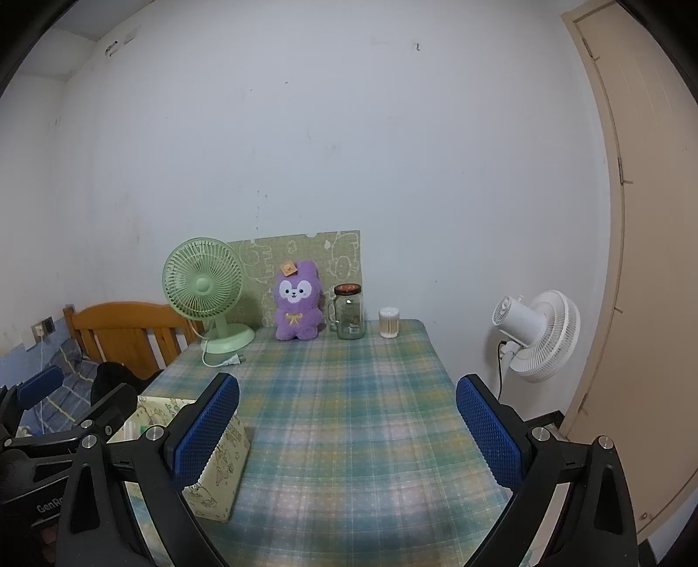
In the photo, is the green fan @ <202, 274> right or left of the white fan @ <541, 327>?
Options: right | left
left
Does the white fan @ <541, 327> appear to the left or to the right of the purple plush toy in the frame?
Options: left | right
right
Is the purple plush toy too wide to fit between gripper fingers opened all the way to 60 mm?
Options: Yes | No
Yes
